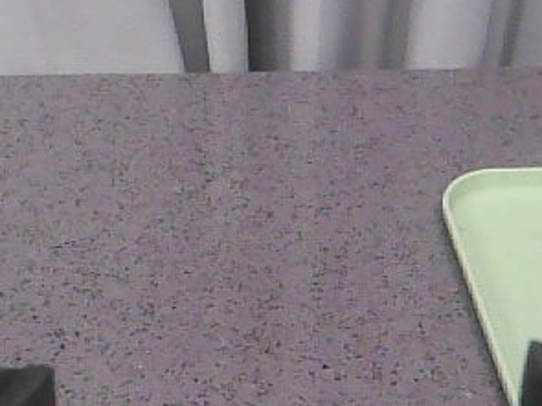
* **measured depth of point (302, 226):** 48.6 cm
* **deeper of point (278, 8) and point (215, 381):** Point (278, 8)
* **point (6, 191) distance from point (443, 349):** 25.9 cm
